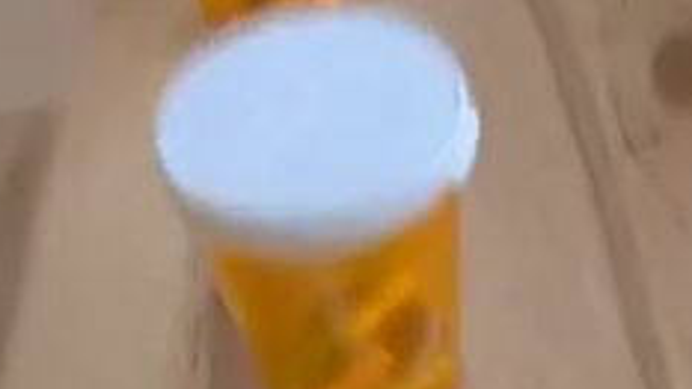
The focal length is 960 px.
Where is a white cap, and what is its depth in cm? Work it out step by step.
Position in the image: (316, 126)
Endpoints: (158, 130), (476, 130)
Apparent size = 476 − 158 = 318 px
Real size ≈ 4.8 cm
Depth = focal length × real size ÷ apparent size = 960 × 4.8 ÷ 318 = 14.5 cm
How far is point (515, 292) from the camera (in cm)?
20.1
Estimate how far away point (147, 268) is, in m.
0.23
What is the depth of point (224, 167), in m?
0.14
